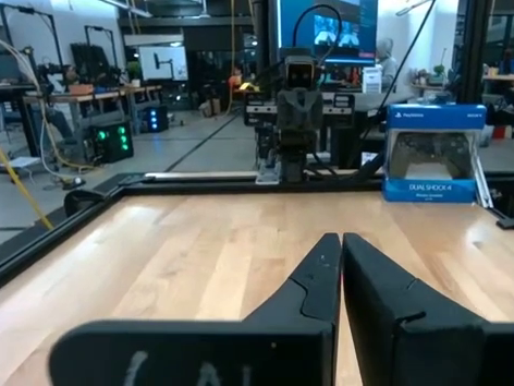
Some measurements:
Before the grasp: does the blue box near (431, 140) fit within a 9 centimetres grip aperture?
(1) Yes
(2) No
2
I want to know how far the blue box near (431, 140) is from the camera.
(1) 106.4 centimetres
(2) 66.9 centimetres
2
